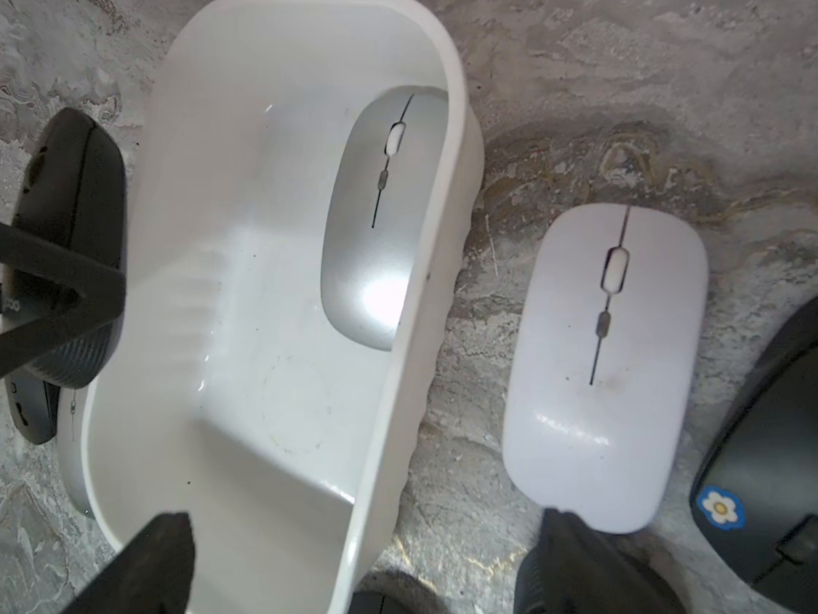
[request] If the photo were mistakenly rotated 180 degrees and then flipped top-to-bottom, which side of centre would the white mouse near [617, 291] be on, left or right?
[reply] Left.
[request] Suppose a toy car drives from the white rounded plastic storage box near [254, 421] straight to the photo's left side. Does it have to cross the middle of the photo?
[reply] No.
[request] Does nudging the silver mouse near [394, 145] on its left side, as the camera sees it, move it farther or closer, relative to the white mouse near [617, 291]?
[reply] Closer.
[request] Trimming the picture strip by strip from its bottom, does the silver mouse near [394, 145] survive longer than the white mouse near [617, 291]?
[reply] Yes.
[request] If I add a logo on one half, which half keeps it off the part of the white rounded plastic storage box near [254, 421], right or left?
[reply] Right.
